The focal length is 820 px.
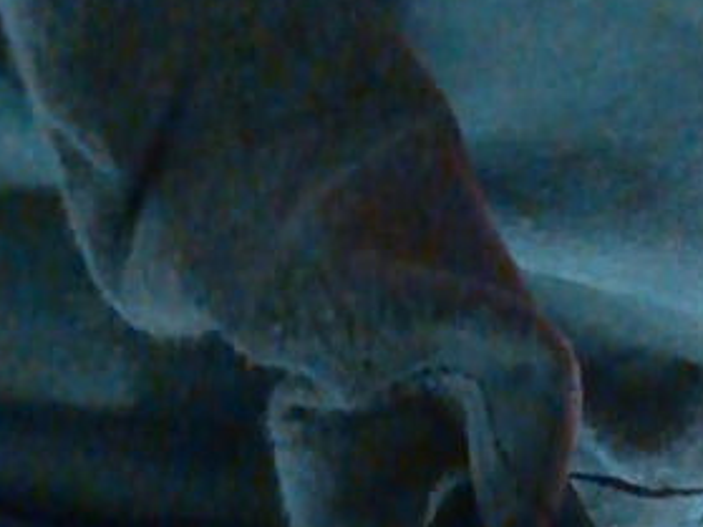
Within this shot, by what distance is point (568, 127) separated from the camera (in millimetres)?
124

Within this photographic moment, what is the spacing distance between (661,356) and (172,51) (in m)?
0.09

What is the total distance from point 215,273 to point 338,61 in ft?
0.10

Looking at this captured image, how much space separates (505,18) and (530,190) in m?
0.03

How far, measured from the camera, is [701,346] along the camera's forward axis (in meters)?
0.14

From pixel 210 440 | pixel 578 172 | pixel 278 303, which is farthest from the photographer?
pixel 210 440

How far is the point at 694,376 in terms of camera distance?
137 millimetres

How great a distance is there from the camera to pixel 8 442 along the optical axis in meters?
0.17

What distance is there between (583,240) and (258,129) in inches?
2.20

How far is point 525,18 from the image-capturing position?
0.382 feet

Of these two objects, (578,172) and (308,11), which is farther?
(578,172)

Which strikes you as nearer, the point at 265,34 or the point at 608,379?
the point at 265,34

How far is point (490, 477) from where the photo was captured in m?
0.09

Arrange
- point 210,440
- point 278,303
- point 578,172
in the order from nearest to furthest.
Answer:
point 278,303, point 578,172, point 210,440

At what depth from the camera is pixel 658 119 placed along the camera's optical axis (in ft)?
0.39

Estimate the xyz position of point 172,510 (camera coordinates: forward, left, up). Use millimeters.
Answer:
(164, 32, -46)

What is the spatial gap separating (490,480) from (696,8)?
75 millimetres

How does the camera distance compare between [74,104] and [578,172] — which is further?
[578,172]

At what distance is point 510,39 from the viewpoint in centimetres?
11.8

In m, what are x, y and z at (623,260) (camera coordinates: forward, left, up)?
(0.128, -0.044, 0.000)

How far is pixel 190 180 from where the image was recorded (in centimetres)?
10.3

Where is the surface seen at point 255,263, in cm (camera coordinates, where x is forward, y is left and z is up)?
(10.2, 1.1, 0.0)

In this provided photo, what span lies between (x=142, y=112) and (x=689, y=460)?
0.10 metres
